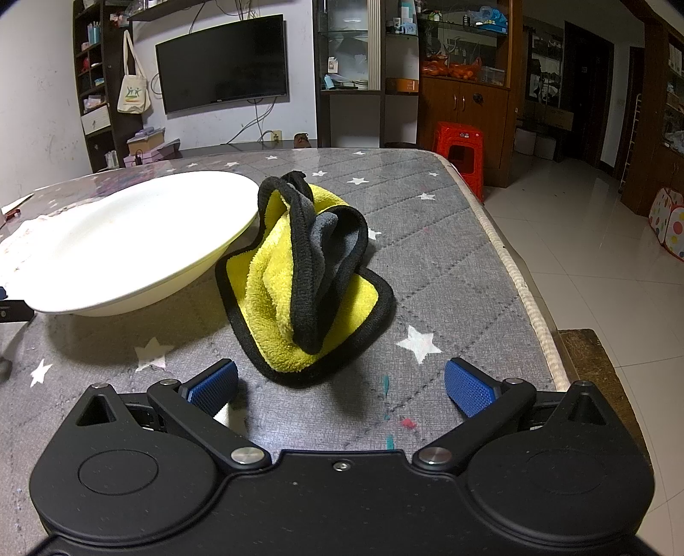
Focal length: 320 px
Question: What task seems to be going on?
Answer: The gripper seems to be handling a cloth on a table.

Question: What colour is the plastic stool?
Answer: The plastic stool is red.

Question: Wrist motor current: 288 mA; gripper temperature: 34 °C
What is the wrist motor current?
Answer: 288 mA

Question: Find how much deeper the spot at (568,167) is than the spot at (184,425) in this image. I need it in mm. Roughly is fine. Answer in JSON.
Answer: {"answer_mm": 2967}

Question: Determine the distance from the spot at (448,253) to the bowl seen at (124,243). I need it in mm. Roughly is fine. Answer in JSON.
Answer: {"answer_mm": 276}

Question: Along the viewing direction, how far away is the bowl seen at (124,243) (mm)? Roughly is fine. Answer in JSON.
Answer: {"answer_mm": 233}

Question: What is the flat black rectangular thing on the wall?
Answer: Television

